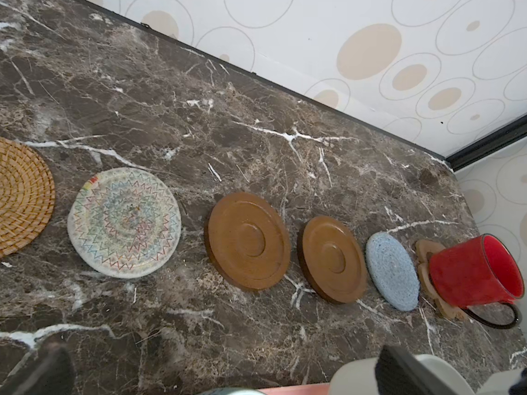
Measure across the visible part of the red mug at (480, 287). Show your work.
Actual size ≈ 11.1 cm
Edges: (449, 303), (518, 268)
Apparent size = √((518 - 449)² + (303 - 268)²) = 77 px
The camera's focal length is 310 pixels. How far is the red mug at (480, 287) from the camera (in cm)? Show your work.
Distance = focal length · actual size / apparent size = 310 · 11.1 / 77 = 44.7 cm
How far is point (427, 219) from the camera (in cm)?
58.1
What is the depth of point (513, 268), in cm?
46.2
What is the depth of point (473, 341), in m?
0.490
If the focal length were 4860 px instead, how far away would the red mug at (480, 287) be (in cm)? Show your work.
Distance = focal length · actual size / apparent size = 4860 · 11.1 / 77 = 700.6 cm
